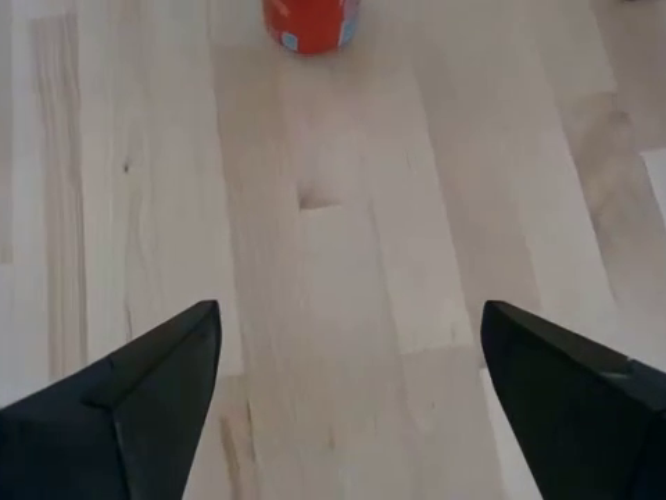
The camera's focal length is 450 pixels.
The picture puts the surface at (386, 24) at a depth of 12.9in.
Taking the surface at (46, 336) as the reference, the surface at (414, 77) is farther away by 2.0in.
The surface at (71, 263) lies at roughly 11.0in from the camera.
